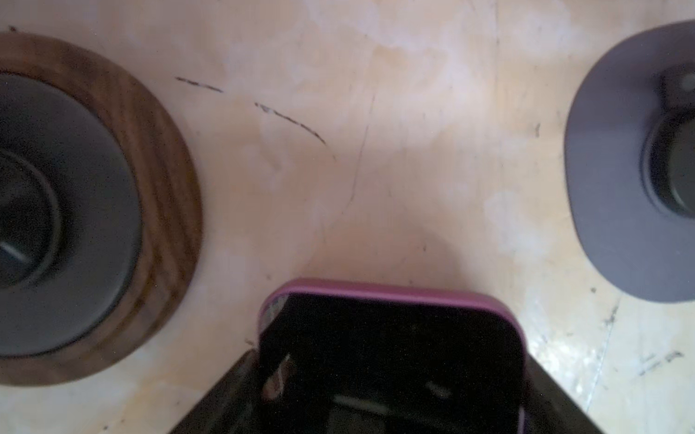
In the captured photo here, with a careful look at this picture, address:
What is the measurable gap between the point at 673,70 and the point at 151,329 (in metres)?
0.172

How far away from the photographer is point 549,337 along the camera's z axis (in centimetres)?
9.8

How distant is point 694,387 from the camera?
96mm

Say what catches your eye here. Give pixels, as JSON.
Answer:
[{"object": "sixth phone", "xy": [390, 349]}]

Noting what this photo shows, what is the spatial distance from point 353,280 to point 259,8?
0.267 feet

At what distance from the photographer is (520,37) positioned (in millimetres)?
86

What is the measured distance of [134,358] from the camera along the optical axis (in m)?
0.110

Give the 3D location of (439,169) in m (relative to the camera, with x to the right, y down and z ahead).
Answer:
(0.029, -0.014, 0.094)

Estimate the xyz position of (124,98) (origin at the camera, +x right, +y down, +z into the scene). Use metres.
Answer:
(-0.060, -0.031, 0.092)

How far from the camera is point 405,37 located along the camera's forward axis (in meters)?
0.089

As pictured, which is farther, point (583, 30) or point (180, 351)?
point (180, 351)

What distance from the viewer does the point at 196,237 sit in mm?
101

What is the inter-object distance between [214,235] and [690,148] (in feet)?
0.474

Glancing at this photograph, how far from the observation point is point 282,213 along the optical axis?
9.9cm

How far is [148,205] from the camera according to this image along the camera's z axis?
3.68 inches
